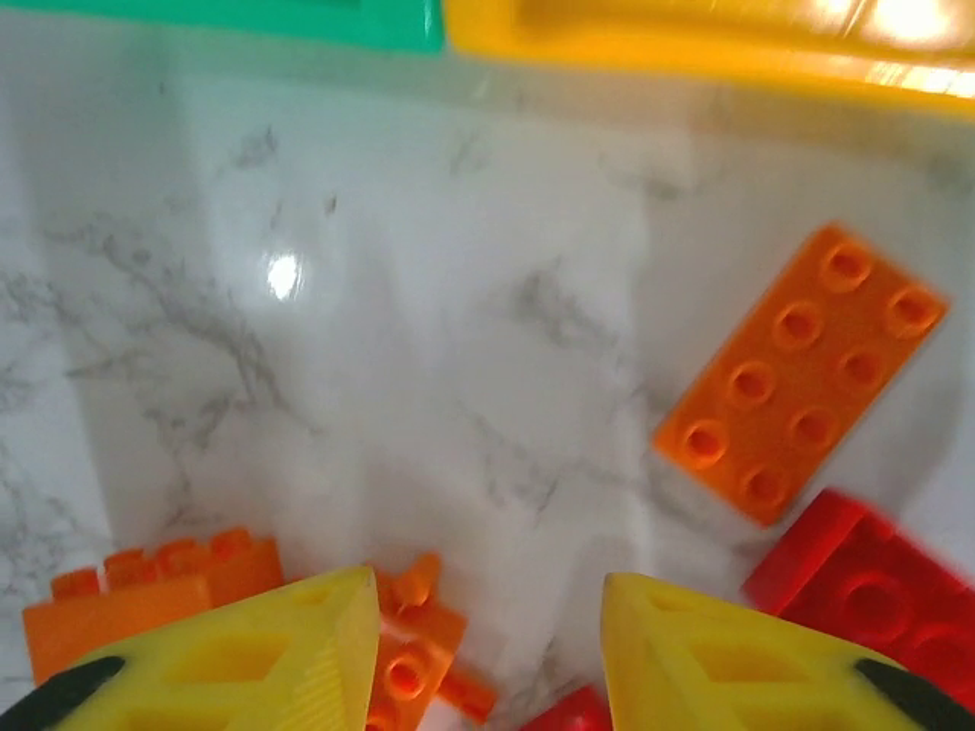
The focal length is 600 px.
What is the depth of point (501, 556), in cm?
15.2
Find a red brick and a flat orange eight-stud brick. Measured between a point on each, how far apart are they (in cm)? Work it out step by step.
Red brick: at (869, 579), depth: about 11.8 cm
Flat orange eight-stud brick: at (800, 389), depth: about 12.9 cm
Difference in the image plane: about 3.9 cm
Depth difference = 12.9 - 11.8 = 1.1 cm
Straight-line distance = sqrt(difference in the image plane^2 + depth difference^2) = sqrt(3.9^2 + 1.1^2) = 4.1 cm
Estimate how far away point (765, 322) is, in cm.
13.0
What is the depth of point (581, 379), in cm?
14.9
